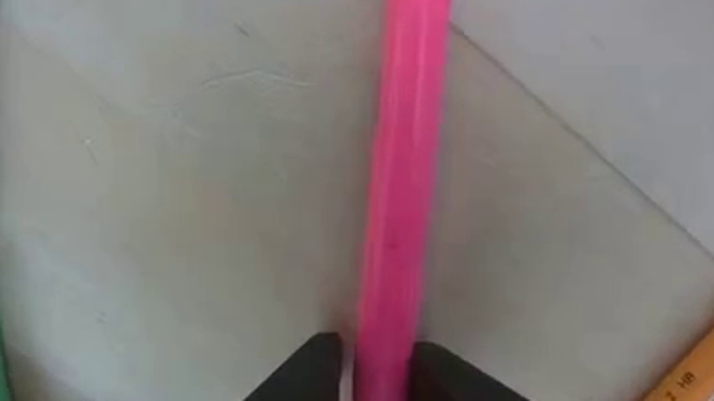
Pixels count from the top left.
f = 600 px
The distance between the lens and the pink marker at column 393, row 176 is 8.9cm.
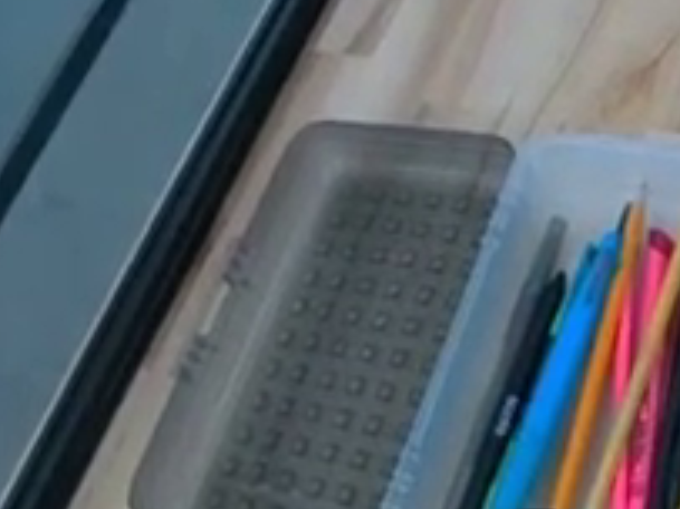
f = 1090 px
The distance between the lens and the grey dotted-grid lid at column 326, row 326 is 54.6cm.
